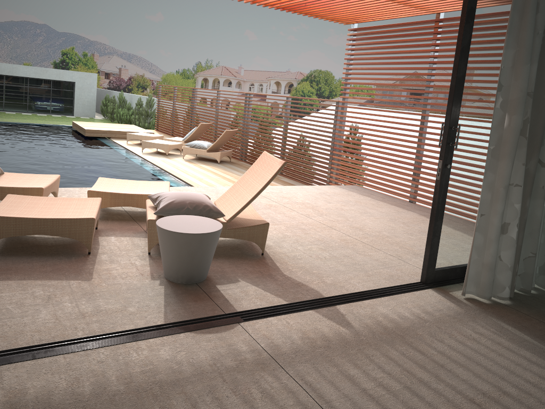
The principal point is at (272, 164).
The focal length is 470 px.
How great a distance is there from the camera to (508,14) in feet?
12.1

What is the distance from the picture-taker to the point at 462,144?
3.68 metres

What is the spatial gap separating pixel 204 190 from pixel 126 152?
5.67m

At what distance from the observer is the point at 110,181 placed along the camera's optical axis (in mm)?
5086

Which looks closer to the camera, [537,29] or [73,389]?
[73,389]

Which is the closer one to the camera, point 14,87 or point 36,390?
point 36,390

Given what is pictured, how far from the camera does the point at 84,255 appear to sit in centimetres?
363

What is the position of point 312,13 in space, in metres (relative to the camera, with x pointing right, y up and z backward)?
(0.65, 2.48, -7.70)

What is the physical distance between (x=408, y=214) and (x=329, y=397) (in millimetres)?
4439

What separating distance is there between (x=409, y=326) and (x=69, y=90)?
29892 millimetres

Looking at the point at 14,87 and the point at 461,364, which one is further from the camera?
the point at 14,87

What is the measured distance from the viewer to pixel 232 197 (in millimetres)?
4353

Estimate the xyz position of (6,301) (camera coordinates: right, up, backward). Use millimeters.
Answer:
(-1573, -807, -2778)

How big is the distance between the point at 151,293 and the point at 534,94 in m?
3.08

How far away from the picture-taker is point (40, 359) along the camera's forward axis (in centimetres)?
222

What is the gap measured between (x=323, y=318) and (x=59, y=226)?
2.09 m

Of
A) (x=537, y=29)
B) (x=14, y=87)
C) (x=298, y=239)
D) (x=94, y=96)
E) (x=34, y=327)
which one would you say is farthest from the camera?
(x=94, y=96)

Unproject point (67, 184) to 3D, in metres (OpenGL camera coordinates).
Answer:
(-3.21, -0.31, -7.38)

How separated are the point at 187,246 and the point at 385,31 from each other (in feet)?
19.0

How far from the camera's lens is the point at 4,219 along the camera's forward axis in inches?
136

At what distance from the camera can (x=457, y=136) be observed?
11.5ft

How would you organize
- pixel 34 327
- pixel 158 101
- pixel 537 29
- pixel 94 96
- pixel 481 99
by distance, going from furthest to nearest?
pixel 94 96 > pixel 158 101 > pixel 481 99 > pixel 537 29 > pixel 34 327

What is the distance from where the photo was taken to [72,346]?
7.68 ft
